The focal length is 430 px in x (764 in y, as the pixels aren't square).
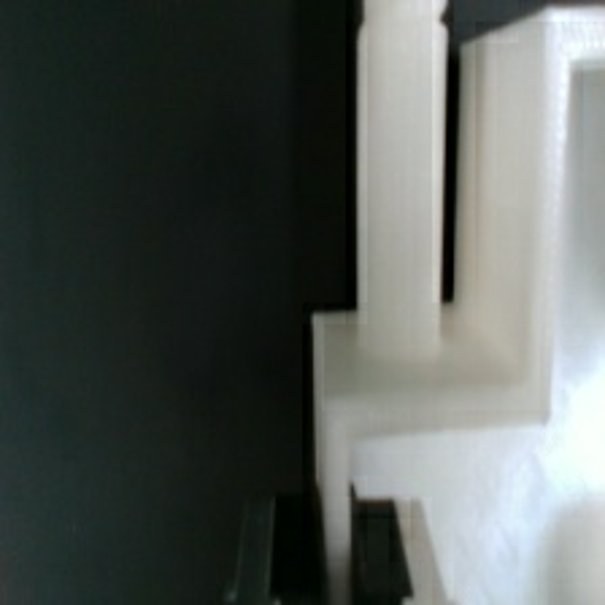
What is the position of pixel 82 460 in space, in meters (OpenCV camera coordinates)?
(-0.054, 0.022, 0.104)

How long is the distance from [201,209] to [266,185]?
0.048 feet

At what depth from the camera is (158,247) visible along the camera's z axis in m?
0.10

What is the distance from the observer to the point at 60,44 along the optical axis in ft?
0.29

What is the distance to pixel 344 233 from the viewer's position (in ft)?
0.32

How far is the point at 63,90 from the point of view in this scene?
0.297 feet

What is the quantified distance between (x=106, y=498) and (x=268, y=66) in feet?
0.23

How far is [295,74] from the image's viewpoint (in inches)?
3.58

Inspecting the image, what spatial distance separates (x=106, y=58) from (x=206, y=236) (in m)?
0.03

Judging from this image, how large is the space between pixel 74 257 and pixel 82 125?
0.02m

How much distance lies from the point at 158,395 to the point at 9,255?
3.7cm

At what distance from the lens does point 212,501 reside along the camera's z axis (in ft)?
0.35

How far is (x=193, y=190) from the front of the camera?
0.309 feet

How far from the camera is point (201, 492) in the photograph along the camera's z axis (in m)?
0.11

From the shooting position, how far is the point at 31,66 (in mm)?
89

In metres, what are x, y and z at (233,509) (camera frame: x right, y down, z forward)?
(-0.018, 0.030, 0.107)

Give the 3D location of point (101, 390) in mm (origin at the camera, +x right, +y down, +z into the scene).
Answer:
(-48, 12, 101)

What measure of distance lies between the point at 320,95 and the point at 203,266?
0.110 ft
